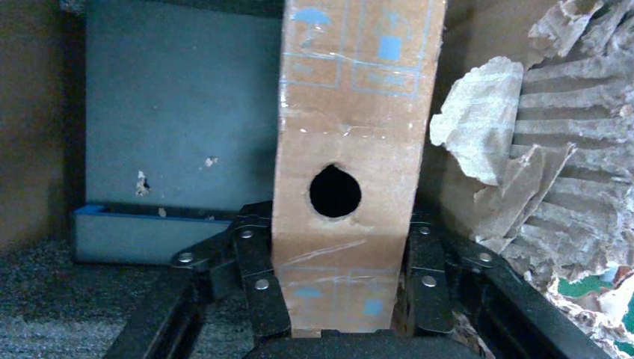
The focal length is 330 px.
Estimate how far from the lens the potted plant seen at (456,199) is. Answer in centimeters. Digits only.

Not visible

Tell me how far into the scene the point at (300,141) sits, measured from the camera. Answer in centimeters. Digits only.

10.3

Give the pixel coordinates of any box.

(351,135)

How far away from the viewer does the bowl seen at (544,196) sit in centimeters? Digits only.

Bowl not found

does the point at (392,158) sit further than 6 cm away from the lens

Yes

